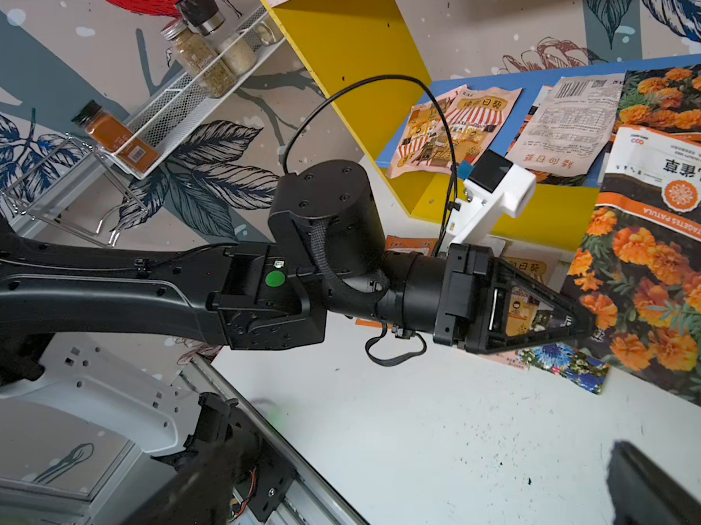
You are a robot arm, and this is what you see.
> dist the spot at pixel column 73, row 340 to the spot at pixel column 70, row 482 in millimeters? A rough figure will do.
538
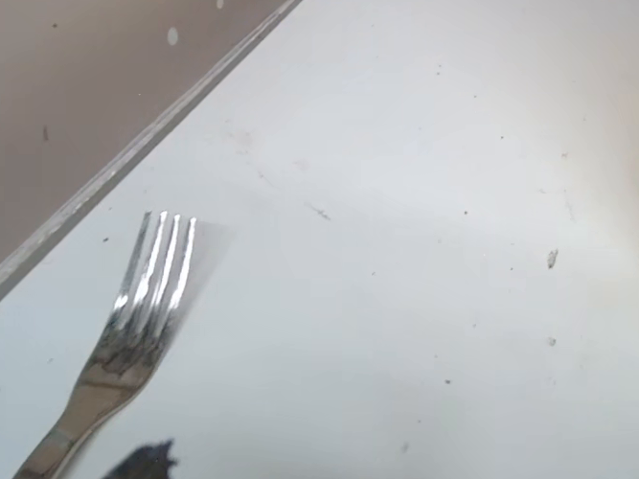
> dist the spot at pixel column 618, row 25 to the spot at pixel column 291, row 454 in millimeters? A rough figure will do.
305
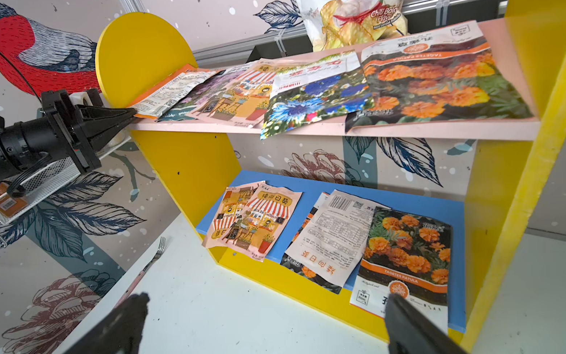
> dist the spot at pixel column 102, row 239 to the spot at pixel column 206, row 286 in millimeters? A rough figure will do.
371
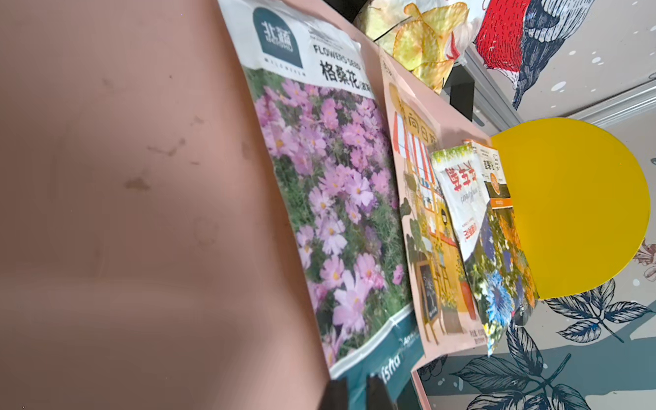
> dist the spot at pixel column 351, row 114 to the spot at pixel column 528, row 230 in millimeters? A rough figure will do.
322
